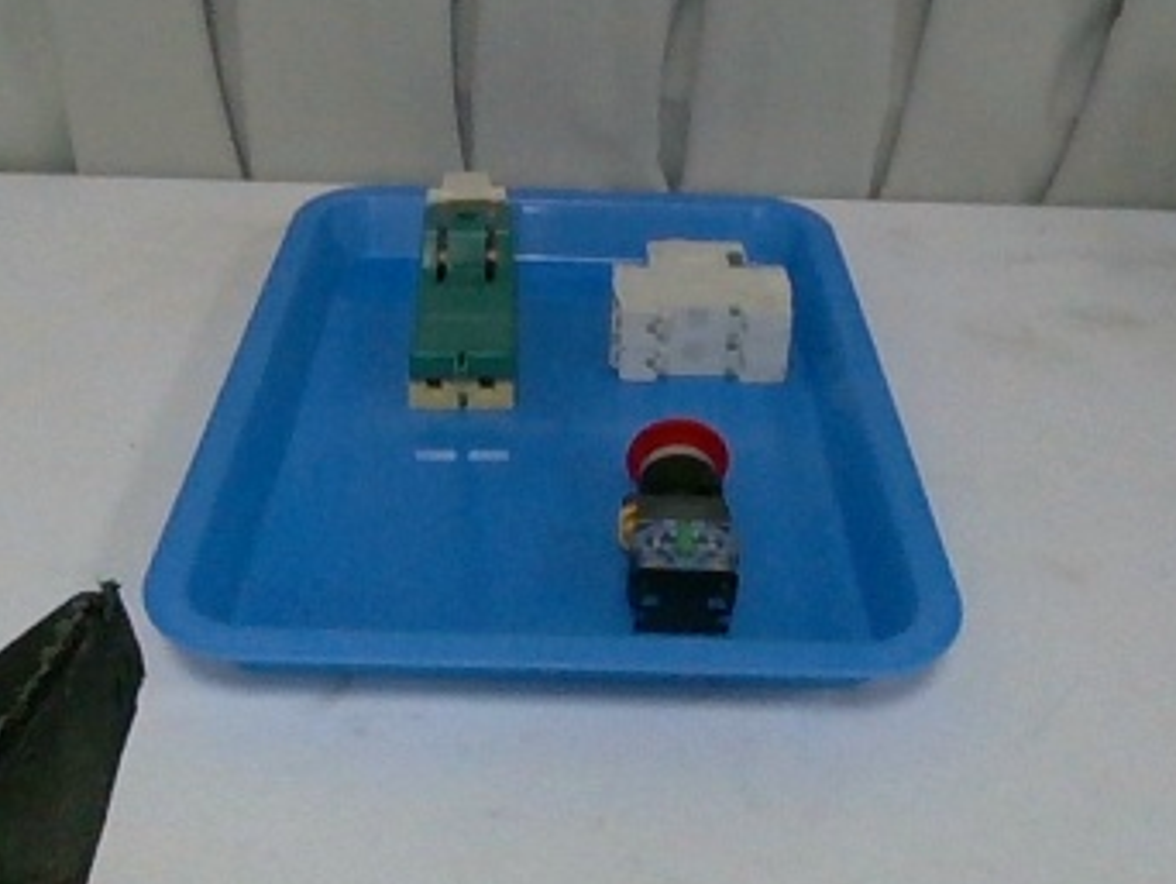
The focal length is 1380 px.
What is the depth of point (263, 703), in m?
0.437
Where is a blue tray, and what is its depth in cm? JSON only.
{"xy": [352, 527], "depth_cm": 51.2}
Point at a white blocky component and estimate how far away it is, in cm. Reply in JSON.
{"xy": [703, 311], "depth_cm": 58.3}
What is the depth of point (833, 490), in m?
0.534
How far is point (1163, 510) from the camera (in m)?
0.530
